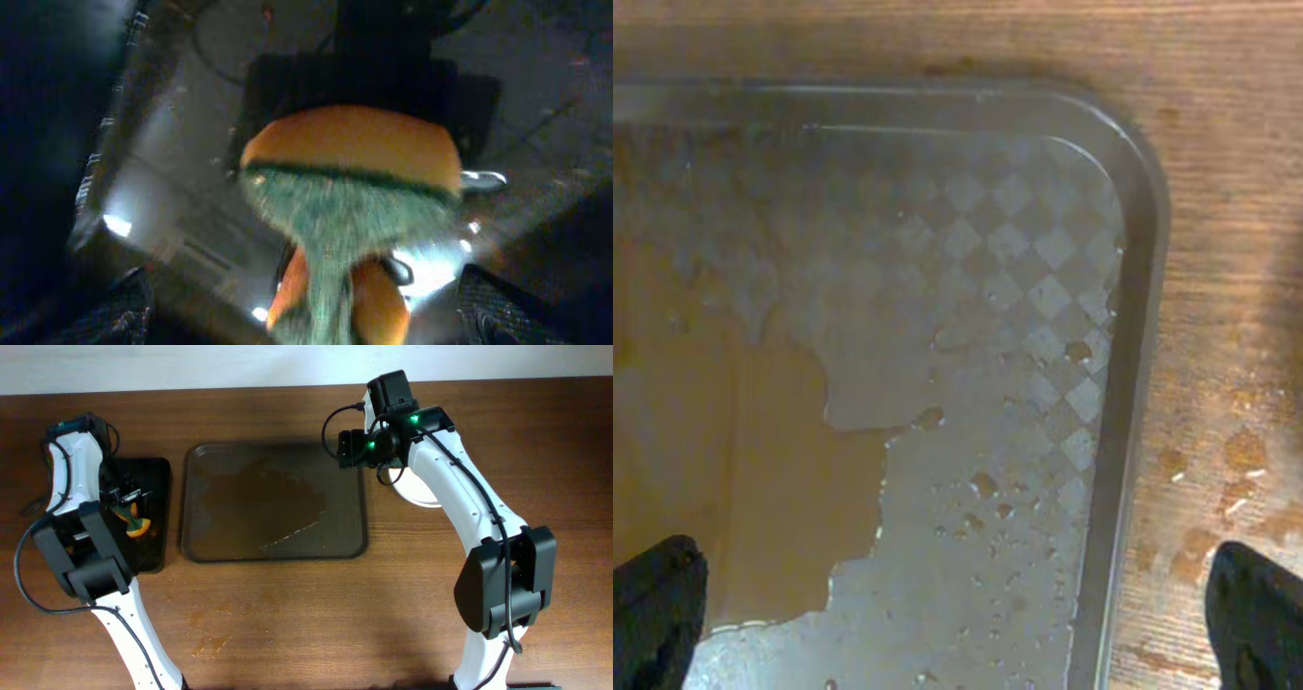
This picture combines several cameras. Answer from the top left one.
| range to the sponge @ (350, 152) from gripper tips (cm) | 4.6 |
